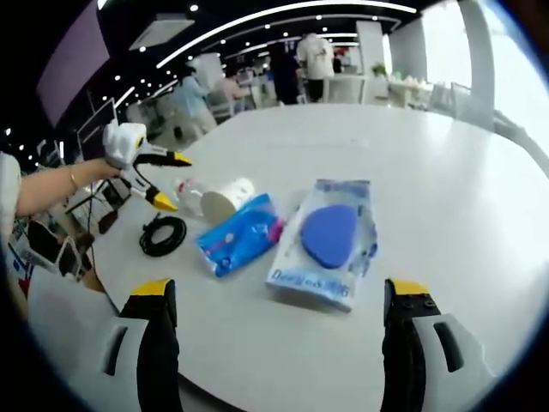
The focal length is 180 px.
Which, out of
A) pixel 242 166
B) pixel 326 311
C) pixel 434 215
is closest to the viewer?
pixel 326 311

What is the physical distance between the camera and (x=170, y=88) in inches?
153.86

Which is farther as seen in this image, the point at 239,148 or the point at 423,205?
the point at 239,148

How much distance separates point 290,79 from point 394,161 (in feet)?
7.764

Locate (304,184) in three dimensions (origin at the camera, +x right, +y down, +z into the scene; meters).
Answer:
(0.052, -0.034, 0.352)

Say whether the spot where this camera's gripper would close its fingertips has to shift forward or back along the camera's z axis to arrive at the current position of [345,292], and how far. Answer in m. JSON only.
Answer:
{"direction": "forward", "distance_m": 0.037}

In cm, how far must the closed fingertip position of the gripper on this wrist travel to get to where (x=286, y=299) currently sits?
8.7

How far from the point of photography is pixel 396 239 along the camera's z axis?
0.712ft

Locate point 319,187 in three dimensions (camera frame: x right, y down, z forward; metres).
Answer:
(0.073, -0.026, 0.314)

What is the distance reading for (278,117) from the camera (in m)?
0.810

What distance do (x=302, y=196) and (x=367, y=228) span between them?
0.135 m

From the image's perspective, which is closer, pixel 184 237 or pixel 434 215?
pixel 434 215

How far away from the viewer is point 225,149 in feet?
1.956

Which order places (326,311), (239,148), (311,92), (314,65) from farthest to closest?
(311,92) > (314,65) > (239,148) > (326,311)

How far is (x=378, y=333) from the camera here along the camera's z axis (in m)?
0.133

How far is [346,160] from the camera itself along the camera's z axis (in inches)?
15.52

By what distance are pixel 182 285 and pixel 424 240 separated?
1.197ft

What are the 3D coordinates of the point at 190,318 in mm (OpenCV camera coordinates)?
(-115, 152, 183)

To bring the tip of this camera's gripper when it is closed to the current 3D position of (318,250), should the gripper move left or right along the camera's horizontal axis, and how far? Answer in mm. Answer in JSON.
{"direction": "right", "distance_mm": 40}

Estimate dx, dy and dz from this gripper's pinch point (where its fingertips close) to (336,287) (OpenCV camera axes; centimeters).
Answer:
(5.1, 3.6, 4.4)

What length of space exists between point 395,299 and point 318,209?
20.8 centimetres

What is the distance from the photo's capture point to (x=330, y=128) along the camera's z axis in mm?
572

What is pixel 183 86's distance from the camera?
1962mm

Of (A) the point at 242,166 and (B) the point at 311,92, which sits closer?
(A) the point at 242,166

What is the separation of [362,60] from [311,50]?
3.205m

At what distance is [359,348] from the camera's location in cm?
12.7

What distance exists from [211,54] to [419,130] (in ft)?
18.268
